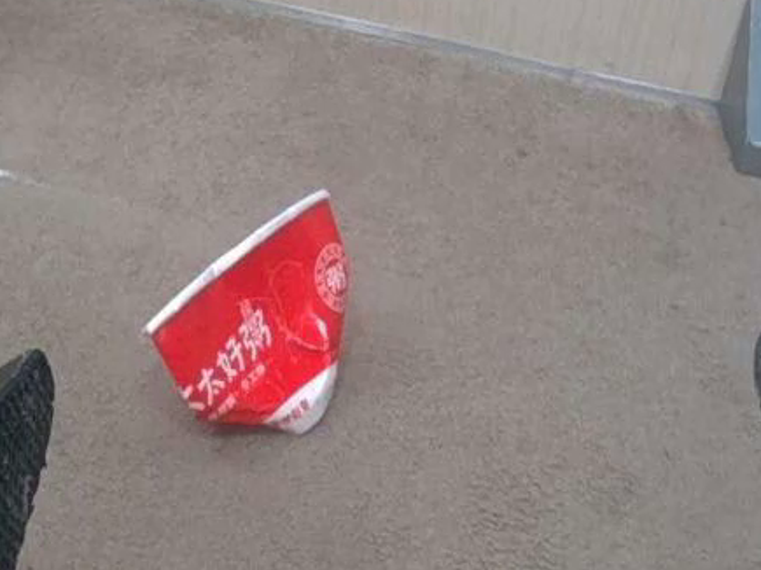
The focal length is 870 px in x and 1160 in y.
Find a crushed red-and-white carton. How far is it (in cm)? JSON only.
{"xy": [263, 327], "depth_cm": 57.6}
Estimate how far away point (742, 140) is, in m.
0.897
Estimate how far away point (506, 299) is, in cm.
69.7
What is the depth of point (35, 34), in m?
0.965
